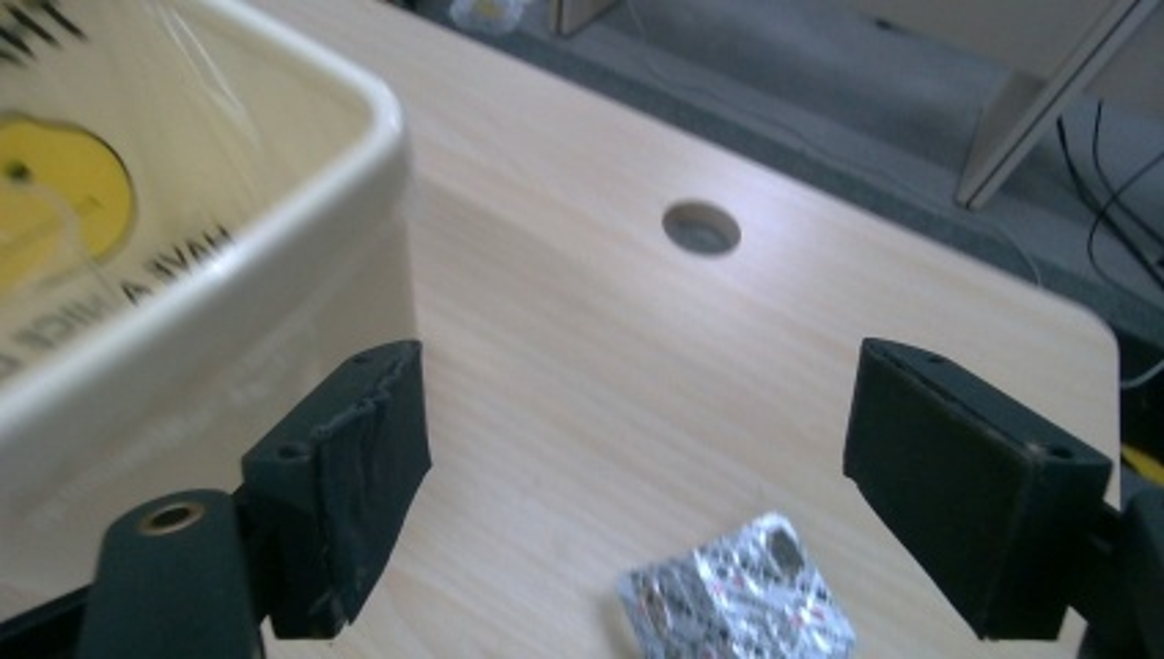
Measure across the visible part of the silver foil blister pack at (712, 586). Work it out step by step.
True size ≈ 8.2 cm
Opposite edges: (619, 586), (824, 586)
Size in the image = 824 − 619 = 205 px
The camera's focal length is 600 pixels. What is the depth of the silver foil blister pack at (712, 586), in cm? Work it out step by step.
Distance from the camera = focal length × true size ÷ size in the image = 600 × 8.2 ÷ 205 = 24.0 cm
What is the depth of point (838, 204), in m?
0.40
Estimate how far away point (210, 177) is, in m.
0.26
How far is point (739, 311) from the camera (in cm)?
33.5
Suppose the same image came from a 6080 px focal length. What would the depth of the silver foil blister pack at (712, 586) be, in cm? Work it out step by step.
Distance from the camera = focal length × true size ÷ size in the image = 6080 × 8.2 ÷ 205 = 243.2 cm
